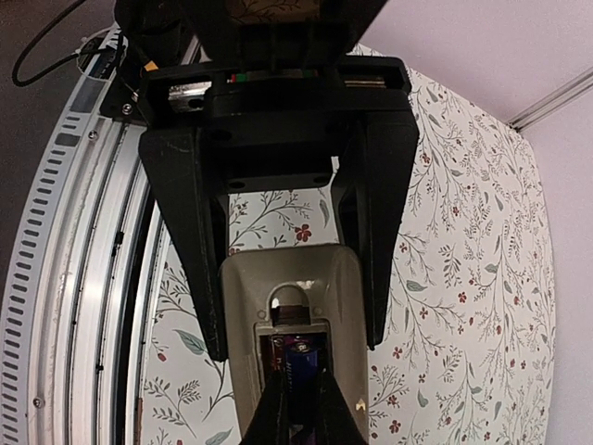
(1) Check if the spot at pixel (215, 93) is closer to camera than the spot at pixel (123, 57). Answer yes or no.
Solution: Yes.
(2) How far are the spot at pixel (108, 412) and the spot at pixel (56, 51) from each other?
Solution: 42.3 centimeters.
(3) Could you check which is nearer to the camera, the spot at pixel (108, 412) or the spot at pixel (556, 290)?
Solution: The spot at pixel (108, 412).
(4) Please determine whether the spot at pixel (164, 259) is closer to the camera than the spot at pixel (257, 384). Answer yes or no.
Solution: No.
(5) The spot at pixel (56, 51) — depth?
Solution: 28.3 centimeters.
